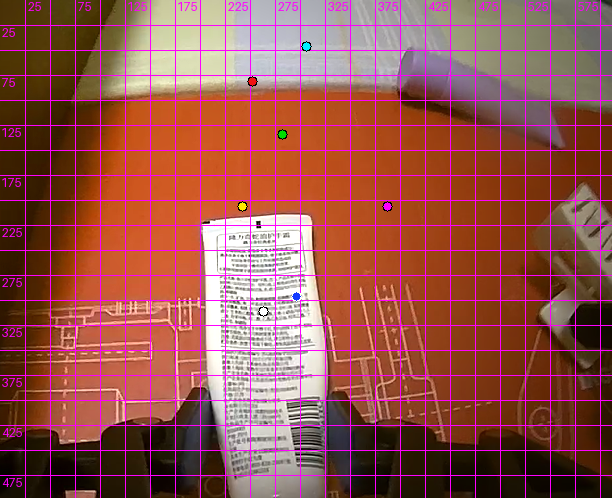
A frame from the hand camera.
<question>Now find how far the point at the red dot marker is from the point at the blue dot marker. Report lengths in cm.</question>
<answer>15.2</answer>
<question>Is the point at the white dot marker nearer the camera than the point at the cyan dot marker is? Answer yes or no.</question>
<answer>yes</answer>
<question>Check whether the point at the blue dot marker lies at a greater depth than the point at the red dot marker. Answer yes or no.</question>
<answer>no</answer>
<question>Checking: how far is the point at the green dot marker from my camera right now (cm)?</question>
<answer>25.3</answer>
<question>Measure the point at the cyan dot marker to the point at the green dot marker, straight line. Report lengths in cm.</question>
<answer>8.3</answer>
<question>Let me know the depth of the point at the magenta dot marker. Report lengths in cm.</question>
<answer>23.5</answer>
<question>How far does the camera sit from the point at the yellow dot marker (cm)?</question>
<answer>22.6</answer>
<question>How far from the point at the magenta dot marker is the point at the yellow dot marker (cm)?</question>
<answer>6.9</answer>
